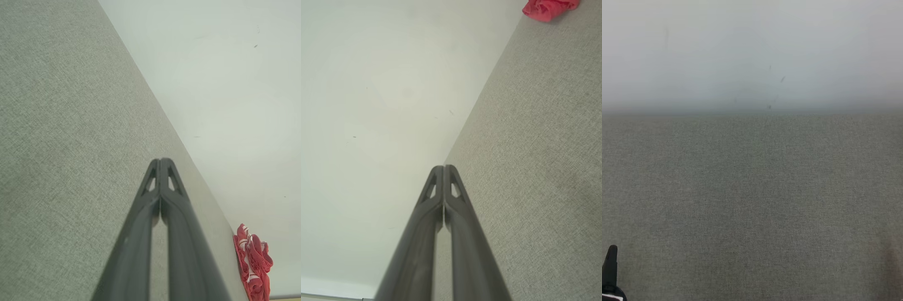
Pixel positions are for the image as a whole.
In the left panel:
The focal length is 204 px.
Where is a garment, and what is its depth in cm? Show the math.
Pixel: (254, 261)
Endpoints: (239, 265), (271, 259)
Size in the image = sqrt((271 - 239)^2 + (265 - 259)^2) = 33 px
Real size ≈ 9.7 cm
Depth = focal length * real size / size in the image = 204 * 9.7 / 33 = 60.0 cm
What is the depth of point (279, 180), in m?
0.755
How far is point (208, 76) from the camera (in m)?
0.588
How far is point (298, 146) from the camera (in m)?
0.671
